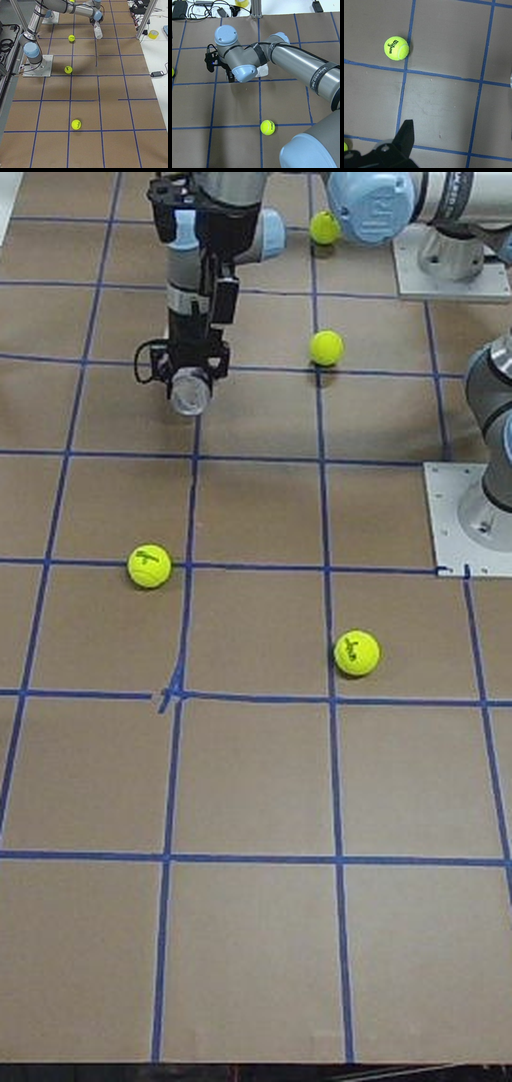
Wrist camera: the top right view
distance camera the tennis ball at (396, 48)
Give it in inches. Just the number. 17.2
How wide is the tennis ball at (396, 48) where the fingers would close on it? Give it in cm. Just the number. 6.6
